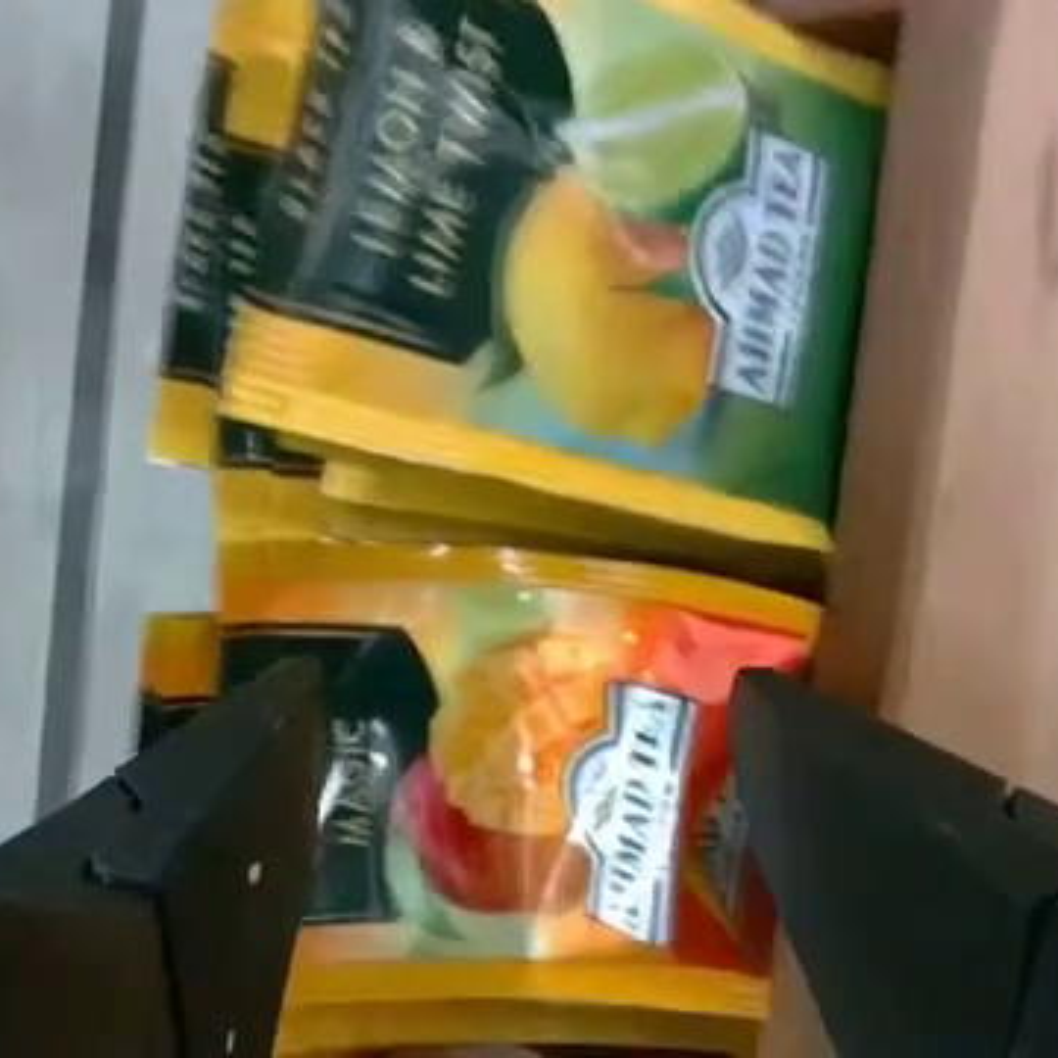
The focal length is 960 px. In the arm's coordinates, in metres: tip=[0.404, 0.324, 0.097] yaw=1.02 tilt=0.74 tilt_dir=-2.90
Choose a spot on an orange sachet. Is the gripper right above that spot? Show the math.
Orange sachet: pixel (539, 771)
Going straight down, the gripper lands at: (609, 700)
Offset right in the image ≈ -0.010 m
Offset up in the image ≈ -0.009 m
Image right, in the arm's axes = (cos(yaw), sin(yaw)) = (cos(1.02), sin(1.02)) = (0.523, 0.852)
Image up, in the arm's axes = (-sin(yaw), cos(yaw)) = (-0.852, 0.523)
Move = offset right · image right + offset up · image up = -0.010 · (0.523, 0.852) + (-0.009) · (-0.852, 0.523) = (0.002, -0.013) m
Goal = tip + move = (0.404, 0.324) + (0.002, -0.013) = (0.406, 0.311) m
Length of the move = √(0.002² + (-0.013)²) = 0.013 m
Lined up (within 0.02 m)? 0.013 < 0.02, so yes
